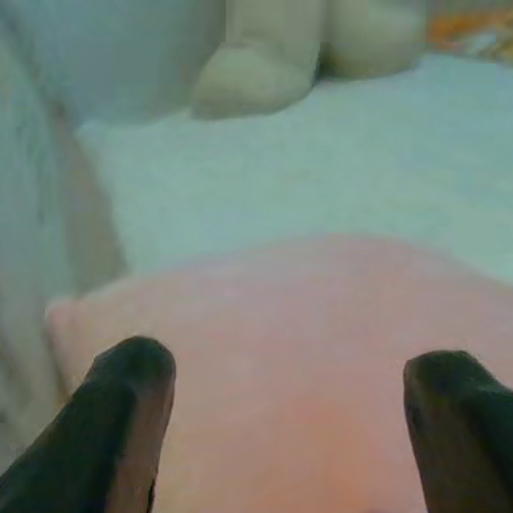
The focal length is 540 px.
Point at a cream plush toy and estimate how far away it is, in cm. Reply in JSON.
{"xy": [278, 40], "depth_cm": 93.9}
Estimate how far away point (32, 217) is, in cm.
35.1
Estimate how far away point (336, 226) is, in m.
0.57
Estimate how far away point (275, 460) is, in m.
0.16
